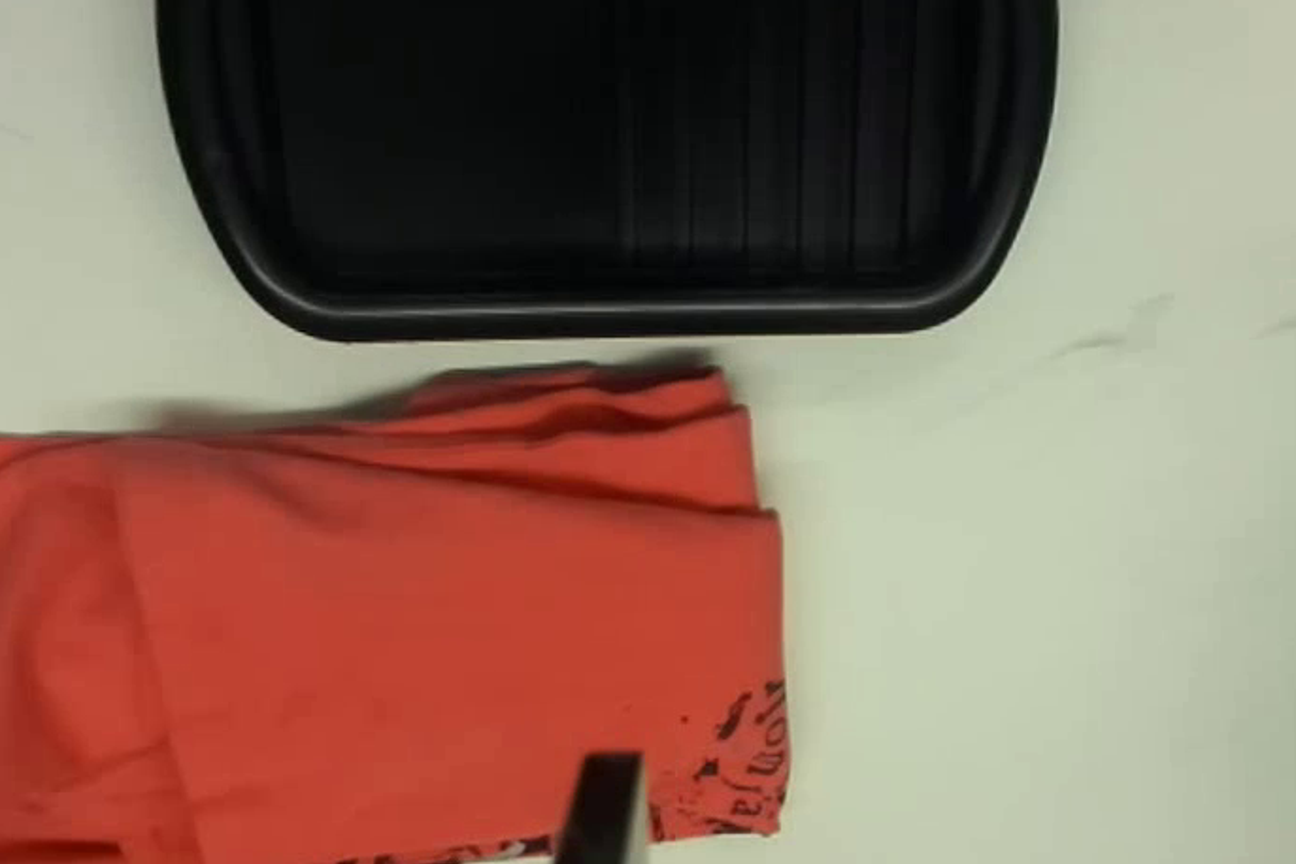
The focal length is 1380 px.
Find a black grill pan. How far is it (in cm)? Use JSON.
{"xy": [604, 310], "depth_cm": 42.8}
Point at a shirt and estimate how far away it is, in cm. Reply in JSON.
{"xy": [434, 646], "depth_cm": 46.1}
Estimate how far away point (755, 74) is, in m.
0.423
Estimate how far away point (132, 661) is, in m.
0.449
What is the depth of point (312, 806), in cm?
48.5
